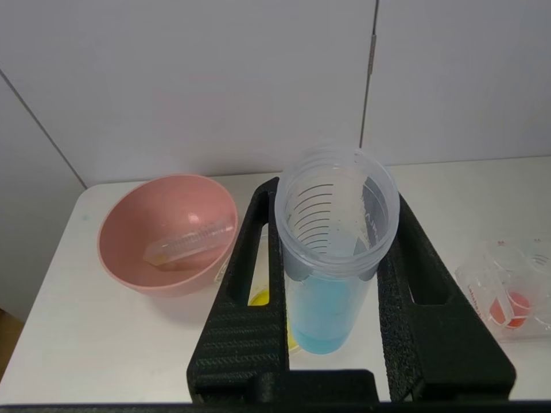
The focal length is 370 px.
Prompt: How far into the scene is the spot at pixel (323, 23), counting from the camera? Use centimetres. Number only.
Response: 36.4

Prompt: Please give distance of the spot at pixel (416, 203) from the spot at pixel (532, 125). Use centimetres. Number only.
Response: 18.5

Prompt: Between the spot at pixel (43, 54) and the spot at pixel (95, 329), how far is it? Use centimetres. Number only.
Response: 29.7

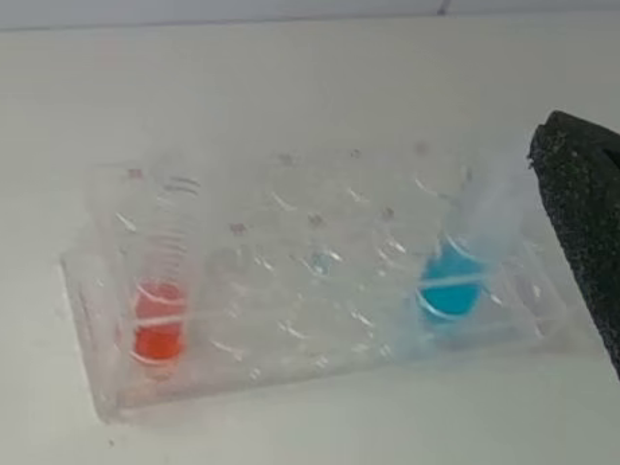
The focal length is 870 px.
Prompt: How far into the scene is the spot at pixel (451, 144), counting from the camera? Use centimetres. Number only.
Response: 57.1

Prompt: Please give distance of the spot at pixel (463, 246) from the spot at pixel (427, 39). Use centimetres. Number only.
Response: 18.9

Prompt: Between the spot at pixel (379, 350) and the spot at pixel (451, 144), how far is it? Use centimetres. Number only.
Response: 16.9

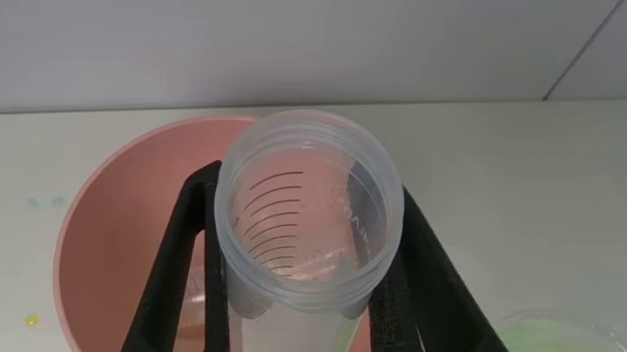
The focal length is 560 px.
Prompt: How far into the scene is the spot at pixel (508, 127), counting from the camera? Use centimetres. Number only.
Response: 40.1

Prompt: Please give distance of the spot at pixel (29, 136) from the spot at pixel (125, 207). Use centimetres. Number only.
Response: 11.4

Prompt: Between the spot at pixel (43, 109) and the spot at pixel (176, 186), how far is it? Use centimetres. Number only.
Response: 12.3

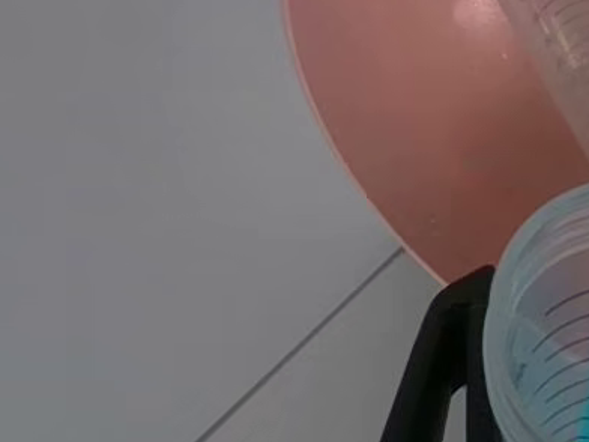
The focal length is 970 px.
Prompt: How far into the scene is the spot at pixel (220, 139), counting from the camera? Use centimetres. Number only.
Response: 36.2

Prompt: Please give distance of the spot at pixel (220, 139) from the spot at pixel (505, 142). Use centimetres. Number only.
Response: 10.7

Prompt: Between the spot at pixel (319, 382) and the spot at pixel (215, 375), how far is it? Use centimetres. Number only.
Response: 6.8

